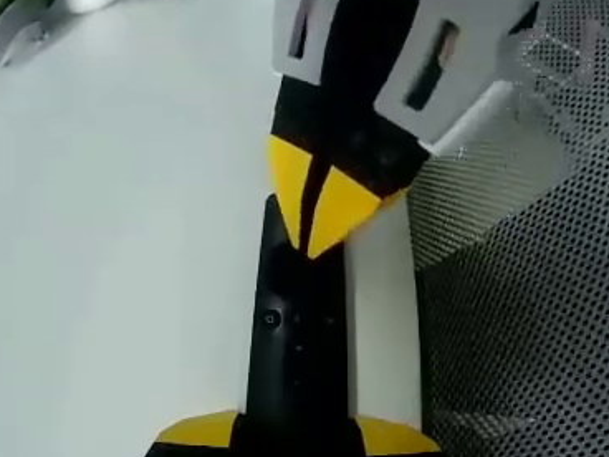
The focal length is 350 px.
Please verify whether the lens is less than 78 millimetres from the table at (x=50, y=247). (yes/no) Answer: no
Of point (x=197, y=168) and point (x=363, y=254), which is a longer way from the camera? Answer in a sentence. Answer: From the camera's viewpoint, the farther of point (x=197, y=168) and point (x=363, y=254) is point (x=197, y=168).
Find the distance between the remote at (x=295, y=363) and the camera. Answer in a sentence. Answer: The remote at (x=295, y=363) lies at roughly 132 millimetres from the camera.
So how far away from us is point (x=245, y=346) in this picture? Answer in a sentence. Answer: Relative to the camera, point (x=245, y=346) sits at a depth of 142 millimetres.
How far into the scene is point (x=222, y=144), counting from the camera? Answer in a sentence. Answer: Along the camera's viewing axis, point (x=222, y=144) is 213 millimetres out.
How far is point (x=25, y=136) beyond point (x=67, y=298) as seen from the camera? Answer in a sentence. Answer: The range offset of point (x=25, y=136) beyond point (x=67, y=298) is 73 millimetres.
